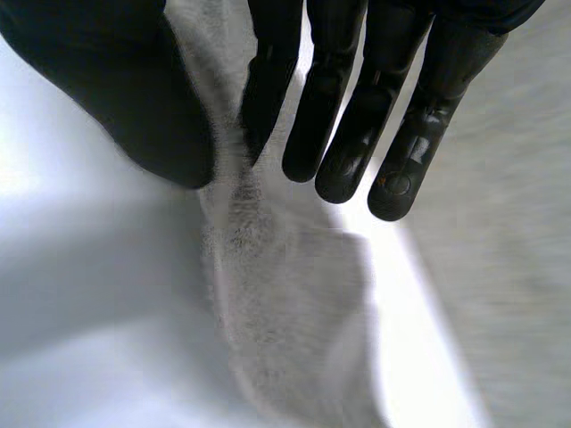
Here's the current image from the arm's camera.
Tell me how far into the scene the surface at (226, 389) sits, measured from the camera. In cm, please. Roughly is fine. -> The camera is separated from the surface at (226, 389) by 24 centimeters.
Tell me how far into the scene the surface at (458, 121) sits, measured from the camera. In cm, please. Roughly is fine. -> The camera is separated from the surface at (458, 121) by 60 centimeters.
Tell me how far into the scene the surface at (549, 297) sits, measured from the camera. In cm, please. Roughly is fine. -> The camera is separated from the surface at (549, 297) by 54 centimeters.
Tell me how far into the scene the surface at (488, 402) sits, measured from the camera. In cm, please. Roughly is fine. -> The camera is separated from the surface at (488, 402) by 60 centimeters.
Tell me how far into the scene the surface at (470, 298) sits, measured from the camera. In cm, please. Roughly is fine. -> The camera is separated from the surface at (470, 298) by 61 centimeters.
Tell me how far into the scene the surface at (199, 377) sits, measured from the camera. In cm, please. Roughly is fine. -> The camera is separated from the surface at (199, 377) by 23 centimeters.
